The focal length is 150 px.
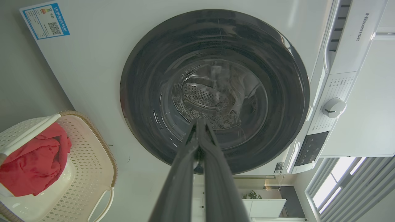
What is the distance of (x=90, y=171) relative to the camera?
0.488 m

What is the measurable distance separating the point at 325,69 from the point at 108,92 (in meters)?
0.571

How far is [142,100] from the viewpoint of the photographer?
0.403 metres

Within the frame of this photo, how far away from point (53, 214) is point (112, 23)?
0.553m

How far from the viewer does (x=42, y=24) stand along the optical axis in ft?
1.135

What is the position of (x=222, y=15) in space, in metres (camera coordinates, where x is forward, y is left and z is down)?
(0.305, -0.050, -0.212)

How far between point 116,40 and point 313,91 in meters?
0.514

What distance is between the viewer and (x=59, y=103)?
18.27 inches

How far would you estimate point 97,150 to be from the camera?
1.469 ft

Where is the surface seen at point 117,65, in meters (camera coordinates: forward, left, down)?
(0.384, 0.211, -0.135)

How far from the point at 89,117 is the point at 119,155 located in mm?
176

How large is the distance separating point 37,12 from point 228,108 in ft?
1.836

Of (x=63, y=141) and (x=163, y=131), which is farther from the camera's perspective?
(x=163, y=131)

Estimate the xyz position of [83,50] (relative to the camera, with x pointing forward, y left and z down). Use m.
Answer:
(0.372, 0.297, -0.174)

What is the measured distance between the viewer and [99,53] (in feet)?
1.222

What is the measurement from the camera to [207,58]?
13.88 inches

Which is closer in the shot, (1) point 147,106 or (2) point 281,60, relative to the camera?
(2) point 281,60

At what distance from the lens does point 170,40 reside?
0.324m

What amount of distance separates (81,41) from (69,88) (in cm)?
15.7

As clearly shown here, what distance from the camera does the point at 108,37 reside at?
0.351 metres
